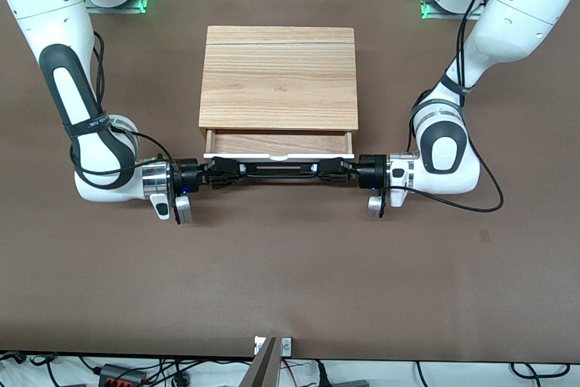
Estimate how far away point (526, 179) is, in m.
1.094
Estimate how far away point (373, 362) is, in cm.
95.9
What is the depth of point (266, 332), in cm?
97.6
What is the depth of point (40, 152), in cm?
112.5
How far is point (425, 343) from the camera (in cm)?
96.8
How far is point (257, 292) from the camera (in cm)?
100.4
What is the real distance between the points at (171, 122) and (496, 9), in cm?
81.4
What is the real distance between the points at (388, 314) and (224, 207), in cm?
47.2
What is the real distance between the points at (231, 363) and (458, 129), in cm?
71.2
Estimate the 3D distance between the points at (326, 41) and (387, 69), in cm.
29.6
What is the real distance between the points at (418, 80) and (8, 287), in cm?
118.7
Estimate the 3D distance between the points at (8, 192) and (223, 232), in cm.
57.6
